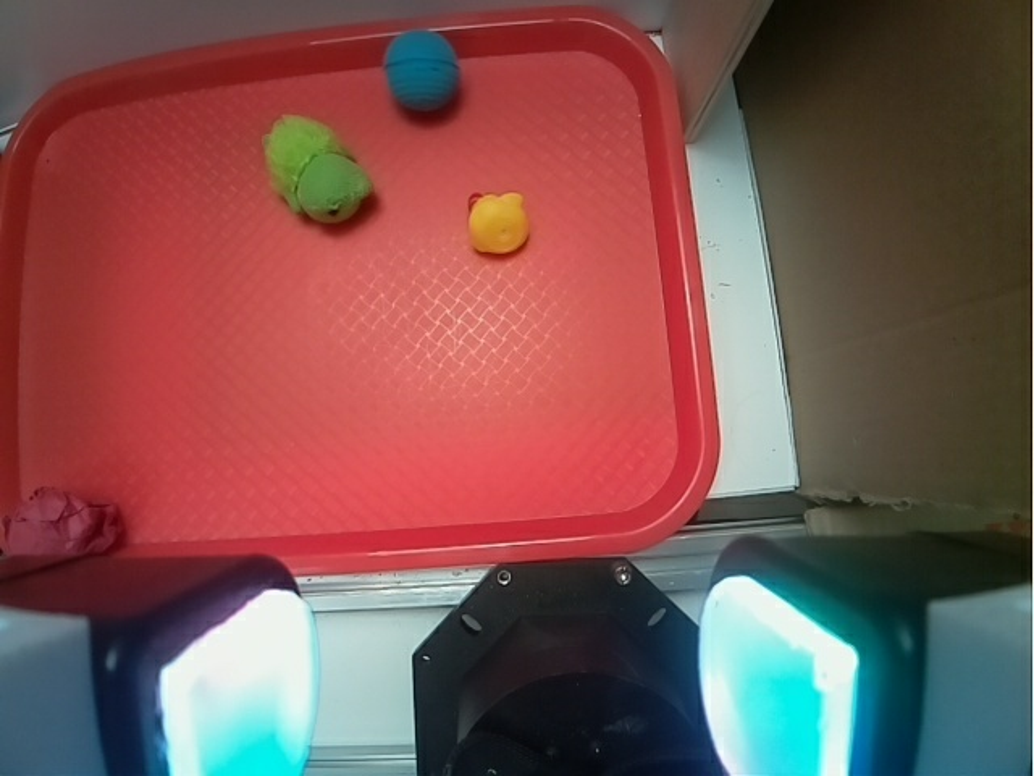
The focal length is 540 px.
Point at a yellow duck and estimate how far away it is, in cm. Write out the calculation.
Location: (501, 227)
Edge pixels: (469, 223), (529, 223)
Span in the image = 529 - 469 = 60 px
Actual span ~ 3.1 cm
Depth = focal length * actual span / span in the image = 540 * 3.1 / 60 = 27.9 cm
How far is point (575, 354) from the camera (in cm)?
28.5
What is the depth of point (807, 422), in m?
0.27
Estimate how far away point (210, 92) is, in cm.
30.1
